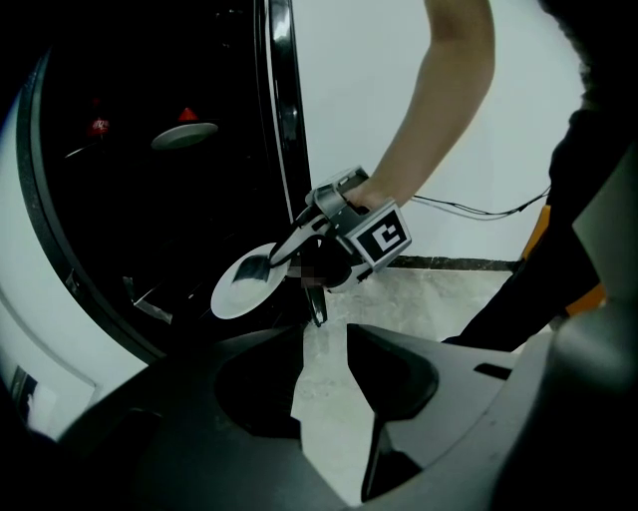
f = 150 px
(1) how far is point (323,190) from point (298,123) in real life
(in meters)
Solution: About 0.173 meters apart.
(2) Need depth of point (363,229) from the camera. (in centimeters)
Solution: Point (363,229) sits about 13.1 centimeters away.
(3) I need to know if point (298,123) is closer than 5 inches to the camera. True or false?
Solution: false
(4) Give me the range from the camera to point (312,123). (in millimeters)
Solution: 490 millimeters.
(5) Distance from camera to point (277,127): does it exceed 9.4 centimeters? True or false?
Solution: true
